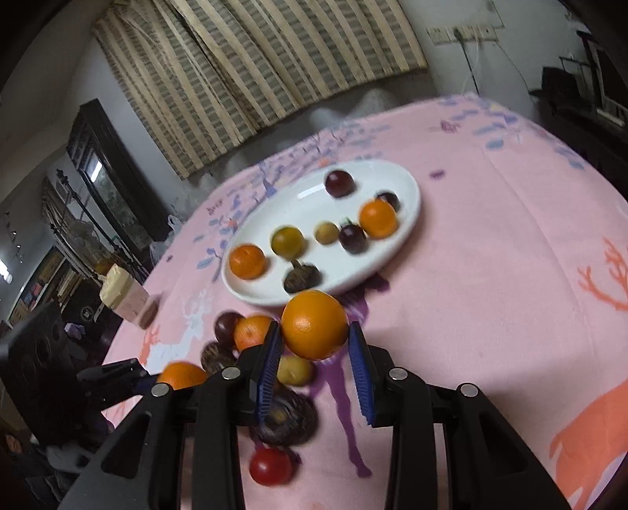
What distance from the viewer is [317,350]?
0.112m

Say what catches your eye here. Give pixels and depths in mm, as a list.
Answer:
- small yellow fruit (327, 232): 261 mm
- greenish citrus (287, 242): 265 mm
- smooth orange (314, 325): 112 mm
- red tomato (271, 467): 112 mm

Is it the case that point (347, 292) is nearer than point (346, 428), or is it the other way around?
point (346, 428)

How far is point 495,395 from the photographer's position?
9.9 centimetres

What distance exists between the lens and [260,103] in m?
0.806

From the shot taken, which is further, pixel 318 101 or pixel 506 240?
pixel 318 101

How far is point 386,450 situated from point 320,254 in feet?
0.668

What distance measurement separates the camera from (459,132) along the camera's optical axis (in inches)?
12.61

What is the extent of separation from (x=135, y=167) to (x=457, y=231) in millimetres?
1926

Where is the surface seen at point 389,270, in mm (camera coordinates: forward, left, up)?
(210, -67, -2)

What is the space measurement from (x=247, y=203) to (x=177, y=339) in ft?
1.092

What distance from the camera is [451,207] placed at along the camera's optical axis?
219mm

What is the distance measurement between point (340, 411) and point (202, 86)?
125.2cm

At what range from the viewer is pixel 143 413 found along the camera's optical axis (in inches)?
2.04

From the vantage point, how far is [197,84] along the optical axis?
30.43 inches

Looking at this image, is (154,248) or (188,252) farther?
(154,248)

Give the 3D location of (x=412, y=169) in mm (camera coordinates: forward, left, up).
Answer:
(307, -139, 140)

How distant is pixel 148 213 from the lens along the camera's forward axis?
1.379 meters
